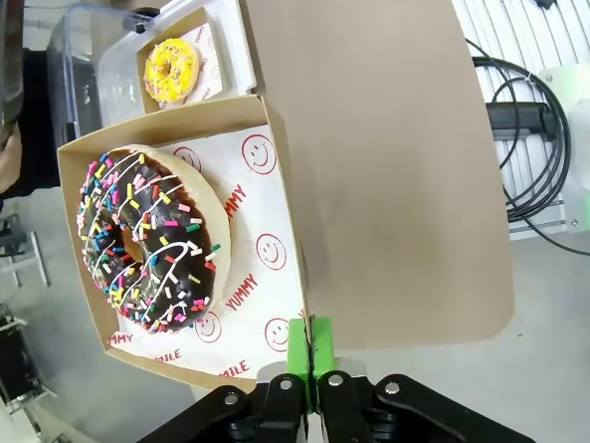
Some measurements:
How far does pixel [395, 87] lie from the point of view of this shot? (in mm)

Approx. 368 mm.

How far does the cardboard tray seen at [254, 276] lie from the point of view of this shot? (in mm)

Approx. 177 mm.

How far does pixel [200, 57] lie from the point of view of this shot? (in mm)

Approx. 449 mm.

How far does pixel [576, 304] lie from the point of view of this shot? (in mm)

Approx. 968 mm.

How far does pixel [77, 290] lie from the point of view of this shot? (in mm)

Approx. 2346 mm.

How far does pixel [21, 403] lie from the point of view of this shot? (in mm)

Approx. 3272 mm.

